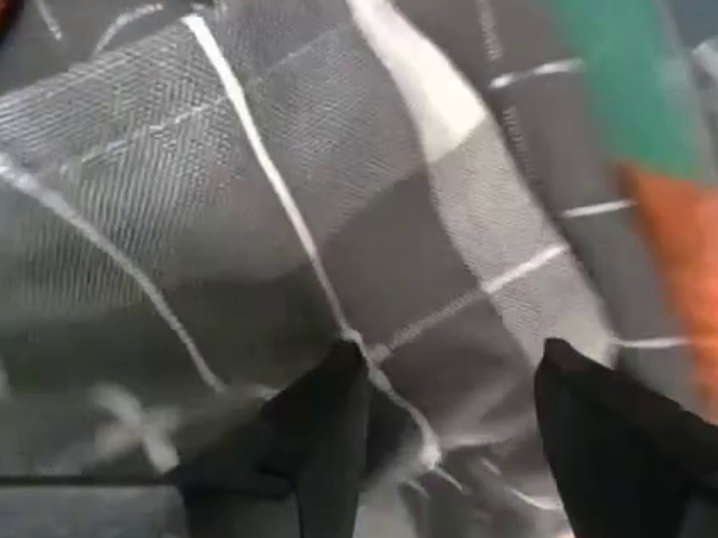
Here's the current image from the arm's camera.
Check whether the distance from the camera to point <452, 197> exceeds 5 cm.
Yes
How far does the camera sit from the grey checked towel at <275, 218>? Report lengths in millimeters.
Around 98 mm.
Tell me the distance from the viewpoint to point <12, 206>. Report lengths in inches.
Depth: 3.4 in.
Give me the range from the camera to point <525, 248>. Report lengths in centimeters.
Looks like 11.1 cm.
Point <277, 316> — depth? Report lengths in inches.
It's about 4.1 in away.
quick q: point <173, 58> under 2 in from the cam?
No
